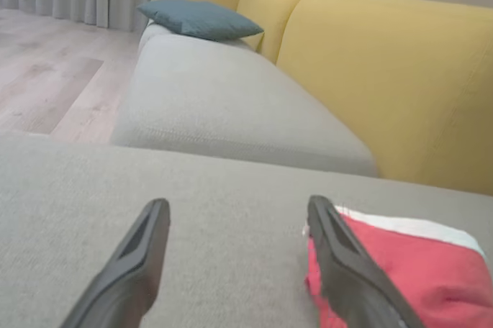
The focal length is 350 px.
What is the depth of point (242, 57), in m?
1.350
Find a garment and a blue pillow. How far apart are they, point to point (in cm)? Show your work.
Garment: at (429, 257), depth: about 26.8 cm
Blue pillow: at (198, 19), depth: about 163.0 cm
Gap in the image plane: about 86.1 cm
Depth gap = 163.0 - 26.8 = 136.2 cm
Total distance = sqrt(gap in the image plane^2 + depth gap^2) = sqrt(86.1^2 + 136.2^2) = 161.1 cm
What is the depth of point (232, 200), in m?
0.386
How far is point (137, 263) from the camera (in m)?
0.080
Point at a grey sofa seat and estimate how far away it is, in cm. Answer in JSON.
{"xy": [215, 106], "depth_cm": 74.1}
